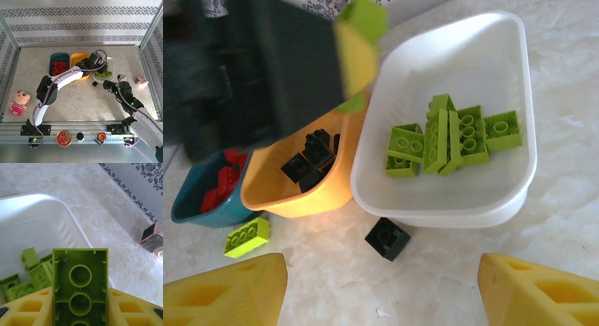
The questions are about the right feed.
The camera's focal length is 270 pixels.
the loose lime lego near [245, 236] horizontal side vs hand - left
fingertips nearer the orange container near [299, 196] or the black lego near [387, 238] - the black lego
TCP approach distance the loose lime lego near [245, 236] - 22 cm
